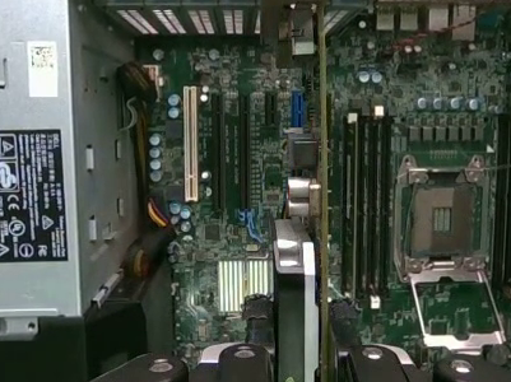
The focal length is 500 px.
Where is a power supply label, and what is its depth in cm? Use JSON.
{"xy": [10, 196], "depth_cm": 23.9}
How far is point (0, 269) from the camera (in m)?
0.24
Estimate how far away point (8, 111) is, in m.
0.23
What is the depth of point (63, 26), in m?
0.23
